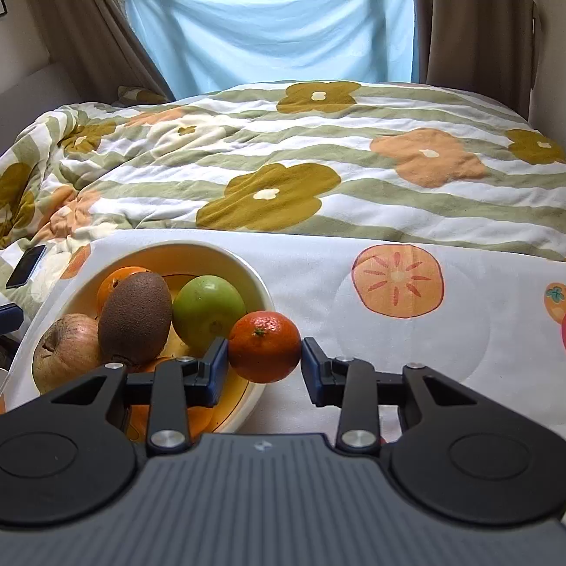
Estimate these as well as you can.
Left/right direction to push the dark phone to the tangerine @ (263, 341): right.
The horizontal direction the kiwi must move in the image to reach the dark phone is left.
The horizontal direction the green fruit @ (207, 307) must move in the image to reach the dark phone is left.
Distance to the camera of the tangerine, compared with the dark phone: closer.
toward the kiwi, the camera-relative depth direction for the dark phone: closer
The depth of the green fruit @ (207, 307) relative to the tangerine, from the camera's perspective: farther.
